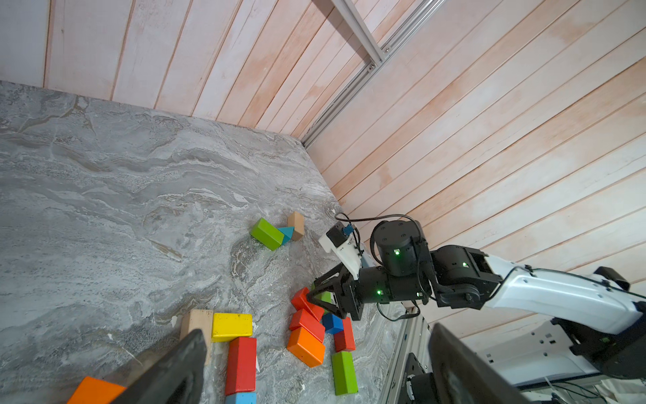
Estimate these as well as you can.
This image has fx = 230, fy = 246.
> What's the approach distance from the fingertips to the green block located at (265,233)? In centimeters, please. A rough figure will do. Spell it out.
thirty-one centimetres
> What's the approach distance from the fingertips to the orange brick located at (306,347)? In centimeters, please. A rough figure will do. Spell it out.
seventeen centimetres
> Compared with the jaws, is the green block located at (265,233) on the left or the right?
left
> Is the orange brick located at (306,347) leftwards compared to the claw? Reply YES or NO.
YES
